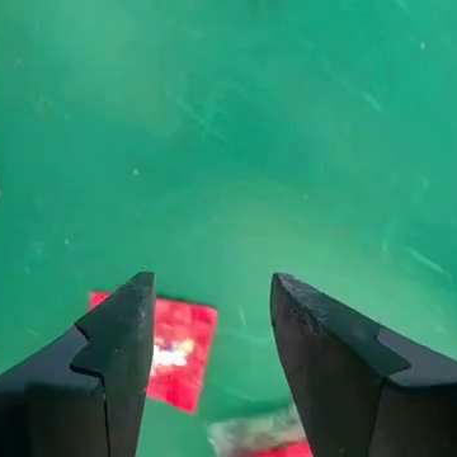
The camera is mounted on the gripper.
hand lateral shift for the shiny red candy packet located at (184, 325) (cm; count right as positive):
-1.2
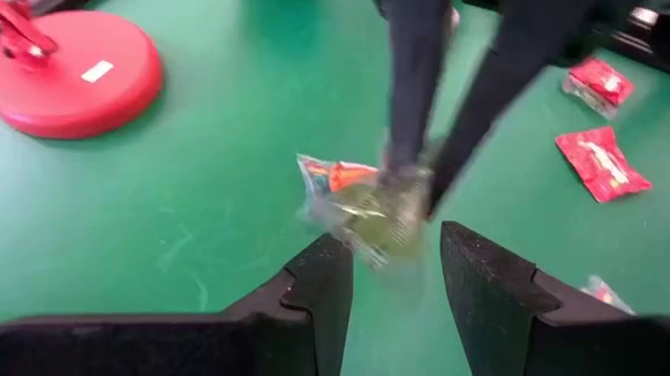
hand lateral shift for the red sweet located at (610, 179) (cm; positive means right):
+25.3
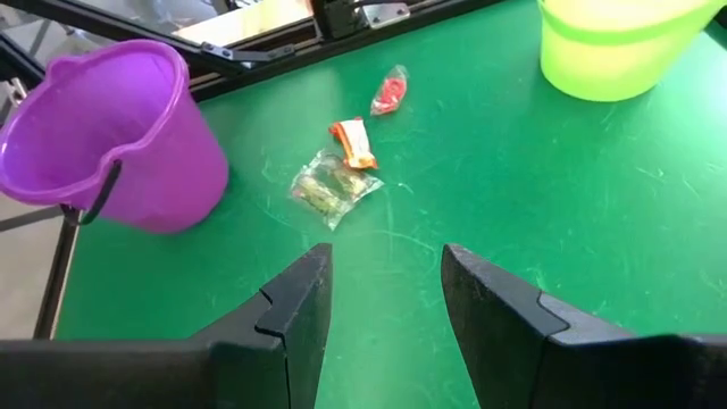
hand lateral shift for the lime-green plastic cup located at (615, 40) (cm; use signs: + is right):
+18.3
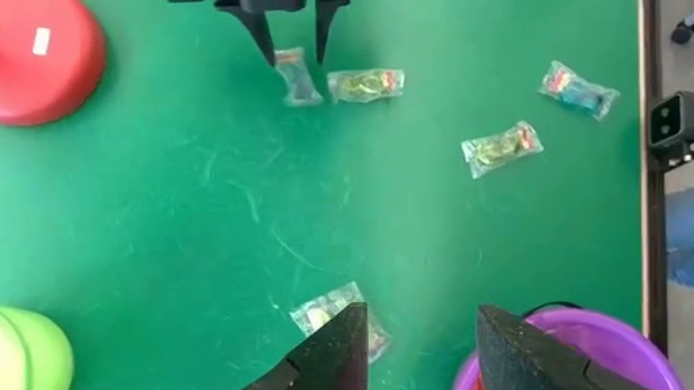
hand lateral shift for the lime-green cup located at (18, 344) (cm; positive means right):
-27.8
